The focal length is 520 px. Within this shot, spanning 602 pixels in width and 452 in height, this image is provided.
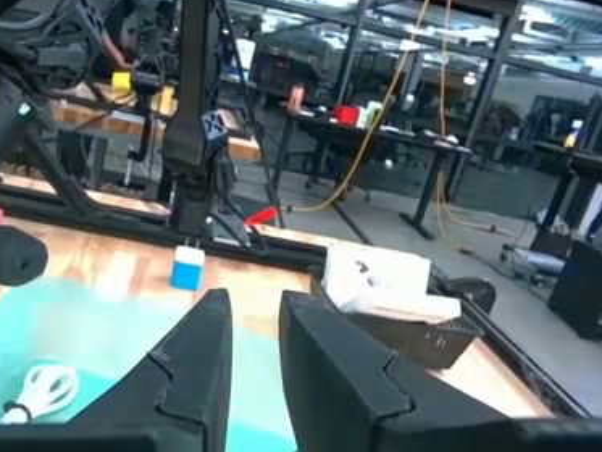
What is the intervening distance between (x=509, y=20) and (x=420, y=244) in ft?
7.035

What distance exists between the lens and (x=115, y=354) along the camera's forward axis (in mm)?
397

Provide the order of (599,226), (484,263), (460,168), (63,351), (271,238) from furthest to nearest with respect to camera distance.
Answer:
(460,168)
(484,263)
(599,226)
(271,238)
(63,351)

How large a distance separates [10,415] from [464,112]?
486.5 centimetres

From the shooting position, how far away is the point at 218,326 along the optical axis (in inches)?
3.34

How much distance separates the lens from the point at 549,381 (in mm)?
572

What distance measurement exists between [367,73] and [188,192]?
4131mm

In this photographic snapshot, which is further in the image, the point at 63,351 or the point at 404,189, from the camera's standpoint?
the point at 404,189

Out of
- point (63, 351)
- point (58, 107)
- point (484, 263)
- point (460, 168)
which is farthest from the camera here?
point (460, 168)

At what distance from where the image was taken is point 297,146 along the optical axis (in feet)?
14.730

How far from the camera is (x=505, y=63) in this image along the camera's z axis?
188.55 inches

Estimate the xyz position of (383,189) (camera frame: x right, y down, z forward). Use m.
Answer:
(0.689, -0.316, 4.759)

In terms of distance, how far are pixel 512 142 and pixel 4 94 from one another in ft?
16.375

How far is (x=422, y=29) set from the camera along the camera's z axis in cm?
456.8

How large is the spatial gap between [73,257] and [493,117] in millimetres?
4771

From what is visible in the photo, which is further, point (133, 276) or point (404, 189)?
point (404, 189)

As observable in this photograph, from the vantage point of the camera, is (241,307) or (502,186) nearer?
(241,307)

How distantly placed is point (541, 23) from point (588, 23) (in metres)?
0.393

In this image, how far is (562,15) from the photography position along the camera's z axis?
485.8 cm

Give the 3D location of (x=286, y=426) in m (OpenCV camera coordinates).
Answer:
(-0.012, 0.148, 0.392)

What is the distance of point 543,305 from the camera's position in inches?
140.87

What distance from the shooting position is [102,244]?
2.056ft

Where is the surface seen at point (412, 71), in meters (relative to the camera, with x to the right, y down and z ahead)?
(0.909, -1.293, 4.626)
